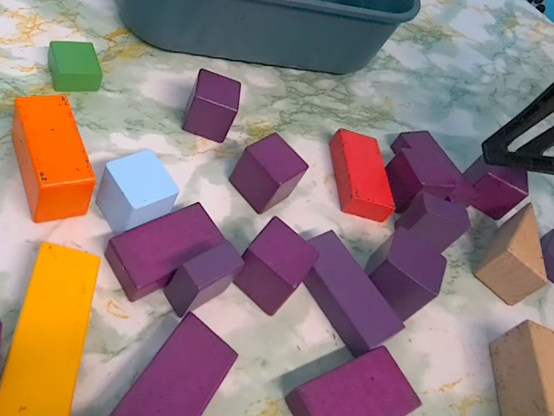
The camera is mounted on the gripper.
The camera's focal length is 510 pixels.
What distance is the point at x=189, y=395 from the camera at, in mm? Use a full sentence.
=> From the lens, the point at x=189, y=395 is about 221 mm away.
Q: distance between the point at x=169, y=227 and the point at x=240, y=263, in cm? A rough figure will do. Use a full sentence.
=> Going straight from the point at x=169, y=227 to the point at x=240, y=263 covers 4 cm.
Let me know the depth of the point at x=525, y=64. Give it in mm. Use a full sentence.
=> The point at x=525, y=64 is at a depth of 624 mm.
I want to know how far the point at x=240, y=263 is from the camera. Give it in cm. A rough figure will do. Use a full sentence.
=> From where the picture was taken, the point at x=240, y=263 is about 26 cm away.
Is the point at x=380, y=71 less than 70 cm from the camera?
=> Yes.
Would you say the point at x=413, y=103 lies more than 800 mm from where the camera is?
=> No.
